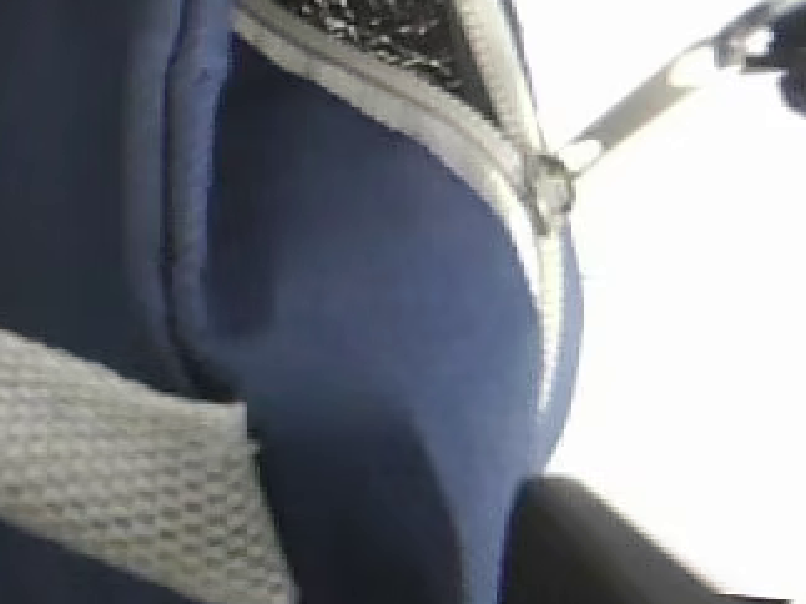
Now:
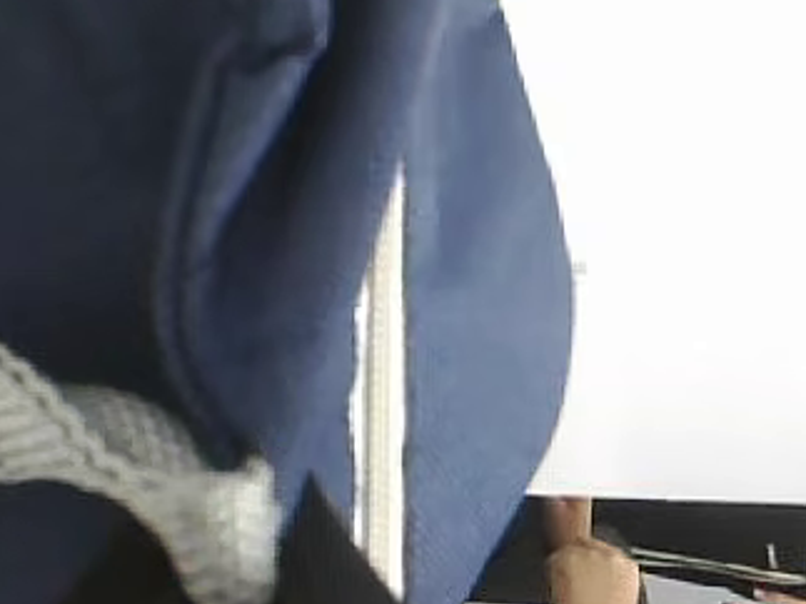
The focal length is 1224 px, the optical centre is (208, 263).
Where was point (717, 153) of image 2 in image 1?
[697, 249]
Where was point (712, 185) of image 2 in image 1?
[691, 280]
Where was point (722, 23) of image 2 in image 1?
[707, 125]
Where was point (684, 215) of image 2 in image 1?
[663, 308]
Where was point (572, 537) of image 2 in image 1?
out of view
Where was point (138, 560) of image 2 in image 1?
on the gripper
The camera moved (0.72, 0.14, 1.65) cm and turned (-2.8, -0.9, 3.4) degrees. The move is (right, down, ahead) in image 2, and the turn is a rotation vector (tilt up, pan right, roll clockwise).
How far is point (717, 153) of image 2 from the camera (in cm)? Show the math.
Match in image 1: (697, 249)
Lens distortion: small
Without the rotation = (697, 249) rotated by (2.8, 0.9, -3.4) degrees = (717, 159)
Disparity in y = 159 - 153 = 6 px, too small to triangulate
Depth by eye ≈ 69.6 cm
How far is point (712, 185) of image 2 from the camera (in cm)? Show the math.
Match in image 1: (691, 280)
Lens distortion: small
Without the rotation = (691, 280) rotated by (2.8, 0.9, -3.4) degrees = (712, 191)
Disparity in y = 191 - 185 = 6 px, too small to triangulate
Depth by eye ≈ 70.3 cm
